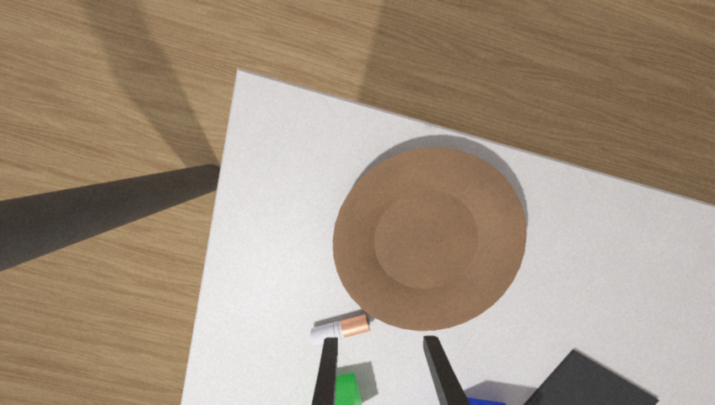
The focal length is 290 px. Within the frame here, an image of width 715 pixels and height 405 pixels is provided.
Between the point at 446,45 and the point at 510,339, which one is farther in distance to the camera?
the point at 446,45

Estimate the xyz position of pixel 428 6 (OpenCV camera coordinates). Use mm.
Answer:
(212, -584, 852)

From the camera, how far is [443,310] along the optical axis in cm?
23.9

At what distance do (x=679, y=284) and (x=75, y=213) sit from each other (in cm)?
74.8

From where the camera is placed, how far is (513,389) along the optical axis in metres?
0.27

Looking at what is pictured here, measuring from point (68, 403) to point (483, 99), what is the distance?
1.95 m

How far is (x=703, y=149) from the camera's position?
953 millimetres

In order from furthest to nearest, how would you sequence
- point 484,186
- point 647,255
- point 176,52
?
point 176,52 > point 647,255 > point 484,186

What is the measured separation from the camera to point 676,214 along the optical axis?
235 mm

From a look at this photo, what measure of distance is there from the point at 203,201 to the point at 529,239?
99.5 cm

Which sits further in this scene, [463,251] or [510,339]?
[510,339]

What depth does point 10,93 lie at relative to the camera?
893 millimetres

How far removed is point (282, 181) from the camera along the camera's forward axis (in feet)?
0.74

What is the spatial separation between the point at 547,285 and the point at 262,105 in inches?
10.95

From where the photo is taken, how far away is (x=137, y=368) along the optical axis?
3.665 ft

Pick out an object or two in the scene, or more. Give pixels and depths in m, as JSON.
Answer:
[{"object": "plate", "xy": [429, 239], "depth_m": 0.233}, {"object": "battery", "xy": [341, 329], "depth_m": 0.241}]

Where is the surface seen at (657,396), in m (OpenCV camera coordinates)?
(0.288, 0.186, 0.275)

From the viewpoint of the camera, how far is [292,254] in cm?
23.9
